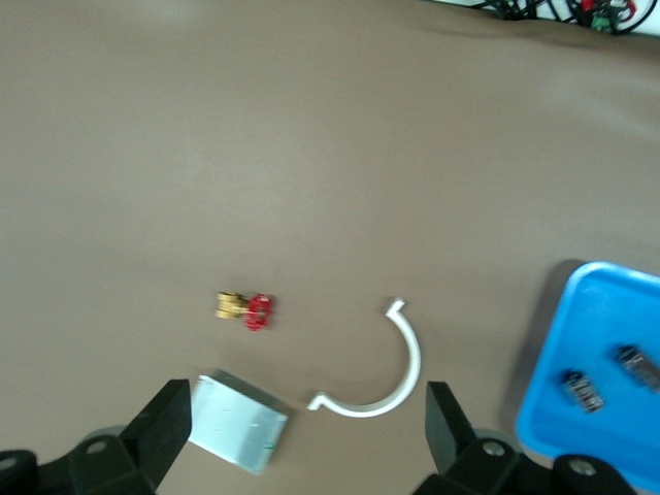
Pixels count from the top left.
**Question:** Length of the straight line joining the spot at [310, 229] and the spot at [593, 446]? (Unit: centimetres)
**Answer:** Roughly 48.6 cm.

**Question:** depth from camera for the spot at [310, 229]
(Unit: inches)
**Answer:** 22.2 in from the camera.

